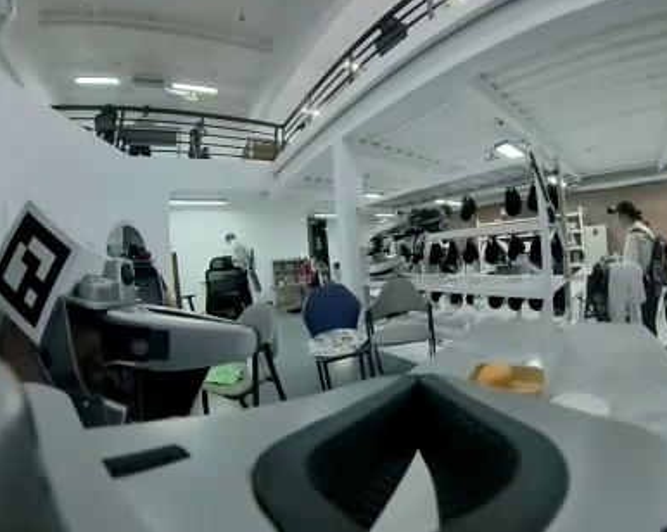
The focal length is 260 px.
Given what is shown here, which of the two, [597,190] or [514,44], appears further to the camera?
[597,190]

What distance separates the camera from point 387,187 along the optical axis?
5.083 metres

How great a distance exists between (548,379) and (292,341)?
331.2cm

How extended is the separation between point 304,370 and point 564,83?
378.4cm

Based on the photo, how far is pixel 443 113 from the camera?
2.433 meters

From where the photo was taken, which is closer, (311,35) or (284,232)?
(311,35)

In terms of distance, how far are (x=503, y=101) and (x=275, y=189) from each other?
3879 millimetres

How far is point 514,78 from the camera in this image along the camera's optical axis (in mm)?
1628

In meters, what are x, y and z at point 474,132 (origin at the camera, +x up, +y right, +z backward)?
(1.764, 1.728, -2.754)

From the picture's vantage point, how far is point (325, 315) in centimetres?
198.1

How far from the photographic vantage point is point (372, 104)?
2.182 meters

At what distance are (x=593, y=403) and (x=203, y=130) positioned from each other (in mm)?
5574

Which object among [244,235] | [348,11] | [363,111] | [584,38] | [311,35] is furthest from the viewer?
[244,235]

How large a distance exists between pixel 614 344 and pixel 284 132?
535.0 cm

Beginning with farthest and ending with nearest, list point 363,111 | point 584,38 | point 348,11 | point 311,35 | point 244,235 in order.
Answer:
point 244,235 > point 311,35 > point 348,11 > point 363,111 > point 584,38

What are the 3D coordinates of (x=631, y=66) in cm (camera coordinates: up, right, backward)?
(177.3, 238.5, -86.3)

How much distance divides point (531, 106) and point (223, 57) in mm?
6147

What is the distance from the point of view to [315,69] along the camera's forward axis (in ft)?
14.820

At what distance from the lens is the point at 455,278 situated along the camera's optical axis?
207.1 cm

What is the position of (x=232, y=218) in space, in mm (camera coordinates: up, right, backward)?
(869, -1946, -5066)

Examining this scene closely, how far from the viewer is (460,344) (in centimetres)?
77.6

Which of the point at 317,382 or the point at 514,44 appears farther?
the point at 317,382

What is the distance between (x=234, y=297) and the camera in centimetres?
312.7
